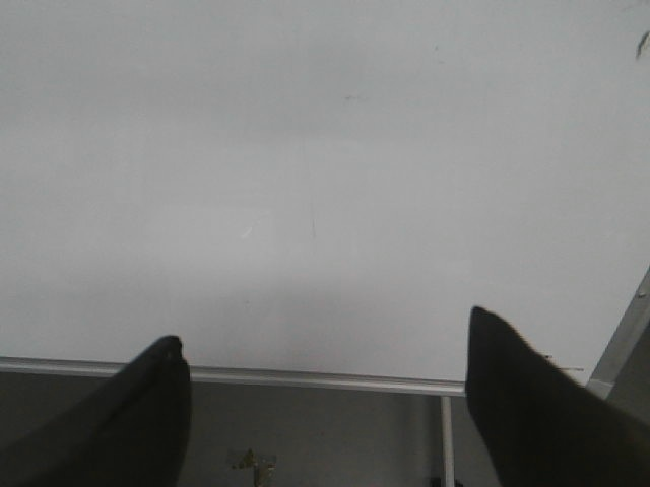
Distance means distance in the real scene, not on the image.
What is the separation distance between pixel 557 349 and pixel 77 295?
1.230ft

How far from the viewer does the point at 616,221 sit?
0.330m

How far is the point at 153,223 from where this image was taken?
34.2 cm

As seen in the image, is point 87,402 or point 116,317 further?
point 116,317

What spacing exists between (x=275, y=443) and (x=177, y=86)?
36.10 inches

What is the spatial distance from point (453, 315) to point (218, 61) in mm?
247

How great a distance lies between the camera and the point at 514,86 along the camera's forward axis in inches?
11.10

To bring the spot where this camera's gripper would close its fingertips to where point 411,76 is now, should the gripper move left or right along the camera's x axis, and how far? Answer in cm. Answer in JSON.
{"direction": "right", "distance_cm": 4.7}

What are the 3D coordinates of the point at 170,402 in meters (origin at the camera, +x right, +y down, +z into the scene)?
(-0.030, 0.034, 0.101)

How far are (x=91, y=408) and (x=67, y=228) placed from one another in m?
0.300

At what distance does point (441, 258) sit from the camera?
0.352m

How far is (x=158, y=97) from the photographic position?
29.2cm

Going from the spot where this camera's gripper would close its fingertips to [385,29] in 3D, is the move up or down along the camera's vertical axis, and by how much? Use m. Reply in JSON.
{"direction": "up", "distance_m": 0.139}

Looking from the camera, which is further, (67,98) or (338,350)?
(338,350)

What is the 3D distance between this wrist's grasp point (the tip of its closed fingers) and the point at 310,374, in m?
0.322

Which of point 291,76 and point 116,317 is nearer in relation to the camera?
point 291,76

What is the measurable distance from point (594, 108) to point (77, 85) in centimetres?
29.6

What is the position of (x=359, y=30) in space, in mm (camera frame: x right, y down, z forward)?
(20, -107, 268)

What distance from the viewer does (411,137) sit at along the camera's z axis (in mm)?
301

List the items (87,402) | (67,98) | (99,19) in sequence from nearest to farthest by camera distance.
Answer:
(87,402), (99,19), (67,98)

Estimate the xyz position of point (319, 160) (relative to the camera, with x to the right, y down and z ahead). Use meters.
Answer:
(-0.002, -0.044, 0.312)

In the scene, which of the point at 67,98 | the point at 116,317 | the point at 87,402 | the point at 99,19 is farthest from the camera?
the point at 116,317

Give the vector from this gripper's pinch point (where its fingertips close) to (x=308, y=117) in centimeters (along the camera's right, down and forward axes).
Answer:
(-1.1, -10.0, 18.0)

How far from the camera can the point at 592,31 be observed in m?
0.265

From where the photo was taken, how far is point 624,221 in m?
0.330

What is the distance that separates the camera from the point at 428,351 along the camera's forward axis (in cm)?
40.7

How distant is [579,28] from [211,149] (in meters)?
0.215
